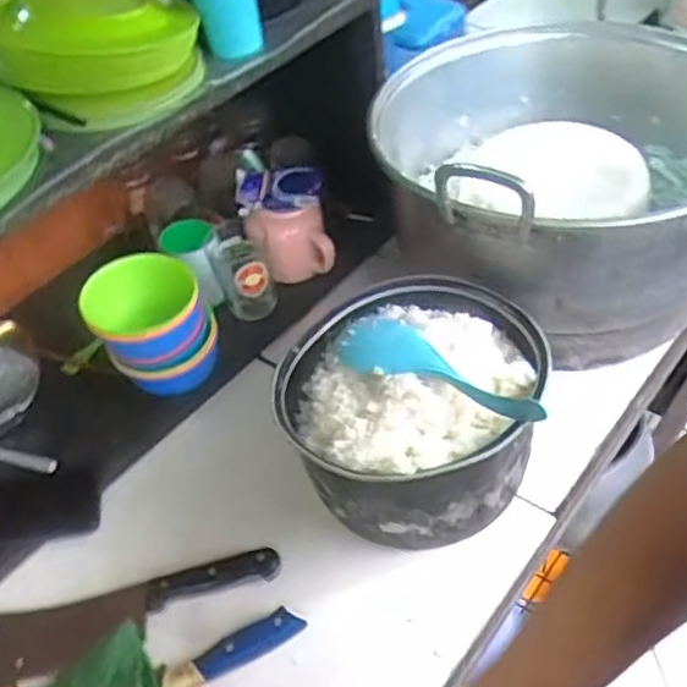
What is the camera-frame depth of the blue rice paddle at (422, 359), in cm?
62.7
